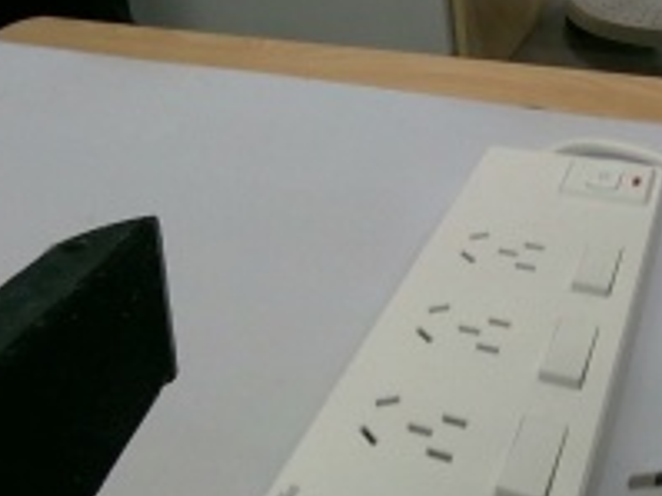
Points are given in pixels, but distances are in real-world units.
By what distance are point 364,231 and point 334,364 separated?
8.4 centimetres

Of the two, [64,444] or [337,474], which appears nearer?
[64,444]

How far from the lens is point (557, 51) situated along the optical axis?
1846 mm

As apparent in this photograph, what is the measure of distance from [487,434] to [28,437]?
0.551 ft

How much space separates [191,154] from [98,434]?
0.36 m

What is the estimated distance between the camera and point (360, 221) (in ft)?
1.17

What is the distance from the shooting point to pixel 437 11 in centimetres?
154.8

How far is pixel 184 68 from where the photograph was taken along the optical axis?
21.43 inches

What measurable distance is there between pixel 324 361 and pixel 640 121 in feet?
0.76

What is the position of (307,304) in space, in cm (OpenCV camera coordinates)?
(-0.8, 2.4, 31.6)

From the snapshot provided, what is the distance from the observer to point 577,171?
0.32m

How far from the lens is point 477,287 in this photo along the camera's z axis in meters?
0.27

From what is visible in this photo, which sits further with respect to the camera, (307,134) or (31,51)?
(31,51)

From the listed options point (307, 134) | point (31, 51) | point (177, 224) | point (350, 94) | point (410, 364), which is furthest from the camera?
point (31, 51)

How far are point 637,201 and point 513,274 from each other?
69mm

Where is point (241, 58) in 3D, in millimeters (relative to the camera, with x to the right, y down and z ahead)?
(-71, -154, 593)

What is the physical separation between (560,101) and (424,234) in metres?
0.18

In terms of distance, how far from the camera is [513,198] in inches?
12.15

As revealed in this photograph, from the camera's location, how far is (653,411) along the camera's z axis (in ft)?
0.79

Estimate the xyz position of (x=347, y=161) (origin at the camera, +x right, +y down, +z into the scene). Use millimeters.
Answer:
(10, -48, 404)

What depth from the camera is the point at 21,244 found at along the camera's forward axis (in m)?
0.39

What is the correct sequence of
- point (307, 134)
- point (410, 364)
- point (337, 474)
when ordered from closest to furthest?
point (337, 474) < point (410, 364) < point (307, 134)

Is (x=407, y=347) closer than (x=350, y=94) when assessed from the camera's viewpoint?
Yes
